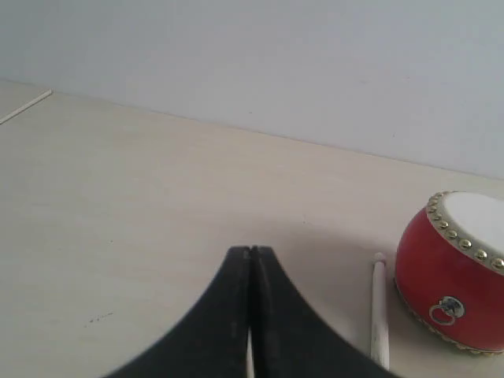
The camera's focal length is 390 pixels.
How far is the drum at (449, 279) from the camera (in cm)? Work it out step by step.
Real size ≈ 13.6 cm
Endpoints: (449, 191), (449, 342)
Size in pixels = 342 − 191 = 151 px
Depth = focal length × real size ÷ size in pixels = 390 × 13.6 ÷ 151 = 35.1 cm
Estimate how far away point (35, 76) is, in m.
0.673
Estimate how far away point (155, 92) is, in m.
0.670
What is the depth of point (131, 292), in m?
0.344
